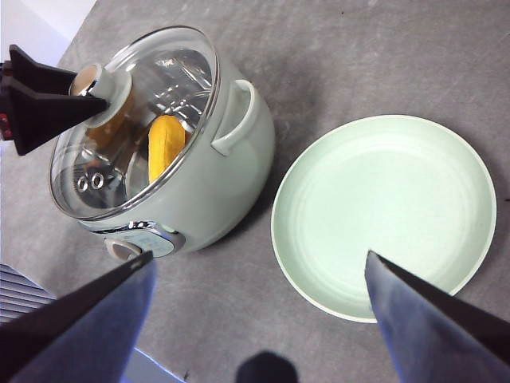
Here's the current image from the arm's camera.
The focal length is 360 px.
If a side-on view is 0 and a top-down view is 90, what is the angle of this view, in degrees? 50 deg
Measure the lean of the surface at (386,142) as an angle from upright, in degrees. 57 deg
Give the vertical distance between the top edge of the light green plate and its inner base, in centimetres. 2.2cm
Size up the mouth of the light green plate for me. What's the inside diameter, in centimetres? 18.9cm
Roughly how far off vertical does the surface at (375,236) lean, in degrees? 89 deg
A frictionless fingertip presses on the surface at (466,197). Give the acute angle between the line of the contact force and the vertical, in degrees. 24 deg
